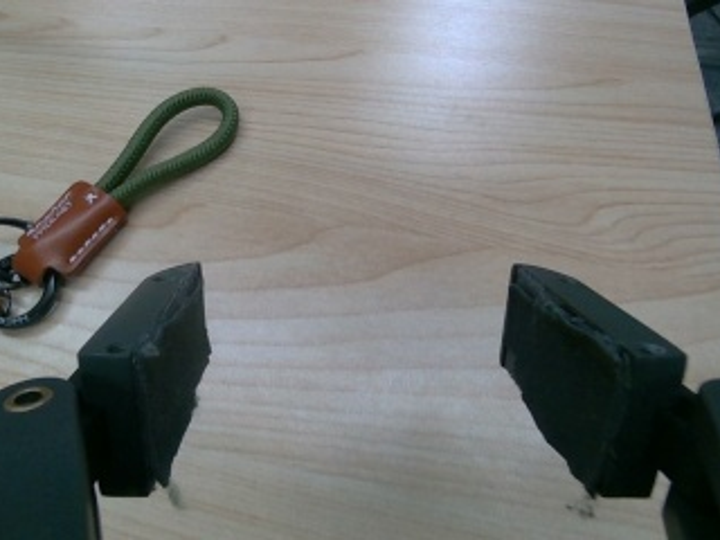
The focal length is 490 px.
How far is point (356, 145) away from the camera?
20.0 cm

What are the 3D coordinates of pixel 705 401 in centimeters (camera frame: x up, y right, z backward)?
(-1.7, 4.4, -6.7)

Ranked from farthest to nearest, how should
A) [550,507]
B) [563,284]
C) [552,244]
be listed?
[552,244] > [550,507] > [563,284]

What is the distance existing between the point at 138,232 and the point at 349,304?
84 mm

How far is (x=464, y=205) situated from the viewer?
189 millimetres

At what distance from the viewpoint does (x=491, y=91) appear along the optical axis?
21.8 centimetres

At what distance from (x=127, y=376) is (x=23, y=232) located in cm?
13.4

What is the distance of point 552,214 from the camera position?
0.19 meters

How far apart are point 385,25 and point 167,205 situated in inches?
5.41

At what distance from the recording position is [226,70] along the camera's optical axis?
218mm

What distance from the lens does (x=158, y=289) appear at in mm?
87

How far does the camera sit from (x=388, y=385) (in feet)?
0.51

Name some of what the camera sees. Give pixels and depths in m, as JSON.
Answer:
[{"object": "green-loop keychain", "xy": [82, 203], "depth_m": 0.166}]

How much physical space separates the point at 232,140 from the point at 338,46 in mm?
74

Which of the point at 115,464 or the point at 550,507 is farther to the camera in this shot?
the point at 550,507

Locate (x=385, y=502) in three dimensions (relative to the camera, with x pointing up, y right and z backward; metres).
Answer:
(-0.066, 0.007, -0.139)

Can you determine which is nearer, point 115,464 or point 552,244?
point 115,464

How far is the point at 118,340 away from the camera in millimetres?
68
